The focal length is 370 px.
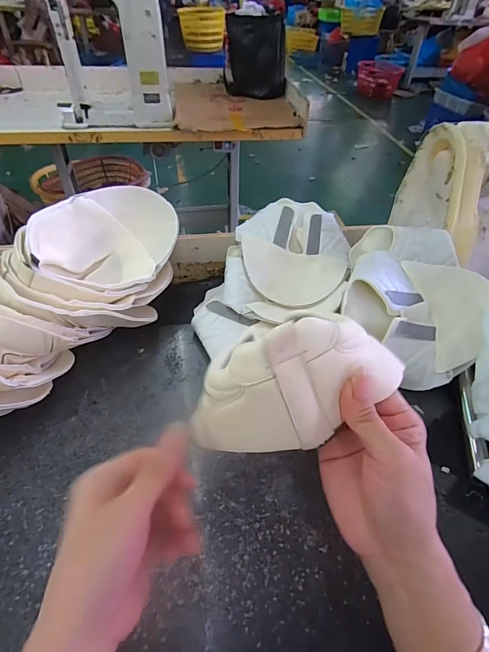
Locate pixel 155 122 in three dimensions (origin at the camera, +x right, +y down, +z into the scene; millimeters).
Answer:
(-315, -722, 1295)

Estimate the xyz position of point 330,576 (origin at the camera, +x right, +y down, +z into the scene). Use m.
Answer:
(0.078, 0.226, 0.329)

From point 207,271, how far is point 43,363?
299 mm

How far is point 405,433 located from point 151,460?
16.4 cm

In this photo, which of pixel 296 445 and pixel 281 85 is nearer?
pixel 296 445

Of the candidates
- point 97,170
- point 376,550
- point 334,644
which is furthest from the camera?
point 97,170

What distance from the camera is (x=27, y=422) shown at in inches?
16.44

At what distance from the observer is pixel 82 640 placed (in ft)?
0.616

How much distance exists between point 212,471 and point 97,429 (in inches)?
5.62

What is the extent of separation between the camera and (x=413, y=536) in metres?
0.210

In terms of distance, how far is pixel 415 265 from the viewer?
1.719 ft

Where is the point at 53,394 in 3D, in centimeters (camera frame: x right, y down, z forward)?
(-23.3, 8.3, 44.5)

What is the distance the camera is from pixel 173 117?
1.304 meters

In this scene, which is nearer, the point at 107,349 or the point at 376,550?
the point at 376,550

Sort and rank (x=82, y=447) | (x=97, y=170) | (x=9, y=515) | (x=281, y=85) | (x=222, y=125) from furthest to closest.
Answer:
(x=97, y=170), (x=281, y=85), (x=222, y=125), (x=82, y=447), (x=9, y=515)

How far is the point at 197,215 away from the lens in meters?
1.921

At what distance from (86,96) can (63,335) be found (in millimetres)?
1161

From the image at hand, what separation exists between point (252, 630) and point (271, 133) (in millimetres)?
1400

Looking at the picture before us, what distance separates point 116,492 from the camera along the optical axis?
221 millimetres

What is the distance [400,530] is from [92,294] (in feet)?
1.274

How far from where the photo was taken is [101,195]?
1.710 feet

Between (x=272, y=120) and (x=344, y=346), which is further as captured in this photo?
(x=272, y=120)

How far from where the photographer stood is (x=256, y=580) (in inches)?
12.75
